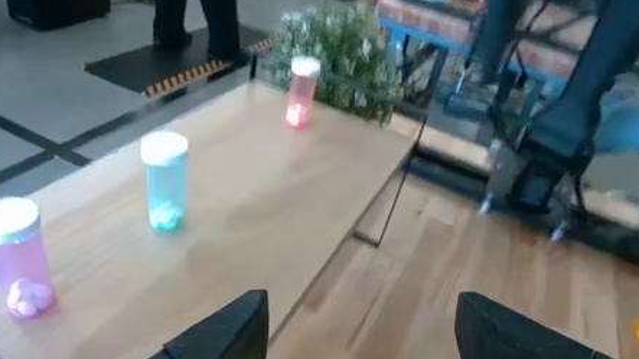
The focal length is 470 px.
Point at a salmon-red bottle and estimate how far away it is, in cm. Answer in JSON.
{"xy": [299, 91], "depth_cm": 44.0}
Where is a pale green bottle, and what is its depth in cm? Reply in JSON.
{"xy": [165, 182], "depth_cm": 28.8}
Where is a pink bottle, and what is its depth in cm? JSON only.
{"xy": [16, 258], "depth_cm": 22.0}
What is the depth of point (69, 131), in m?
2.078
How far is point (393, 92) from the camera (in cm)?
58.6
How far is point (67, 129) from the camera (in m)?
2.093
